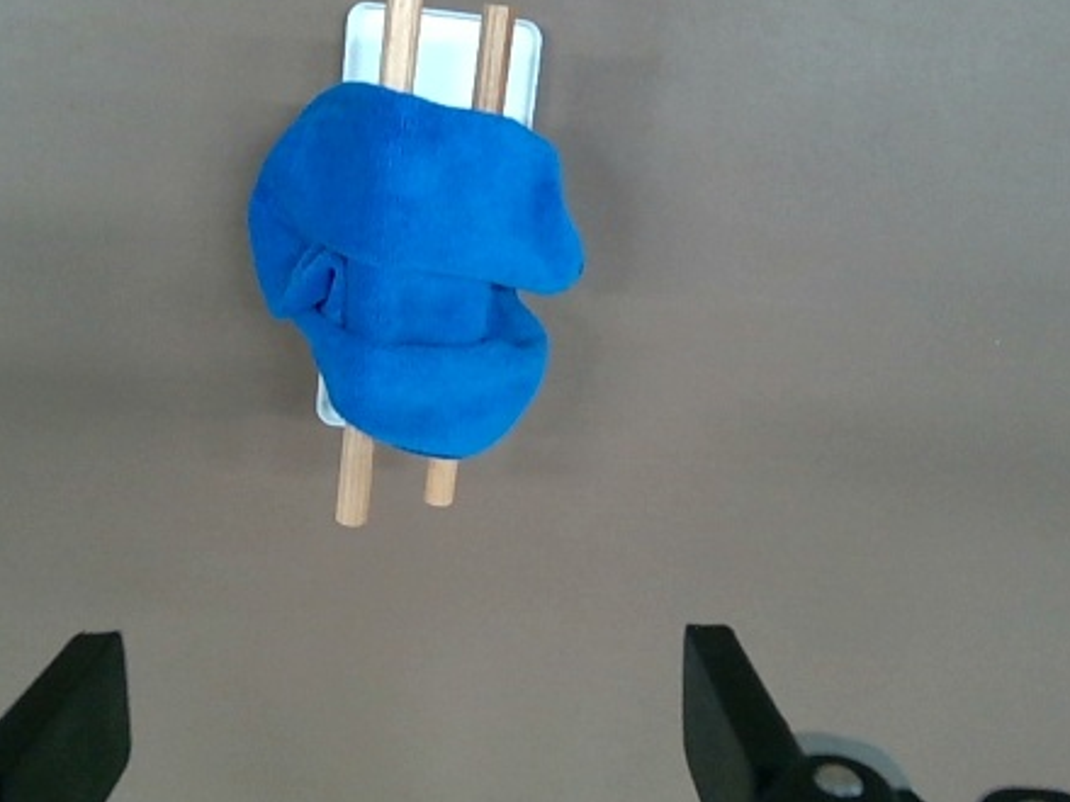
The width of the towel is 149 mm.
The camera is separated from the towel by 397 mm.
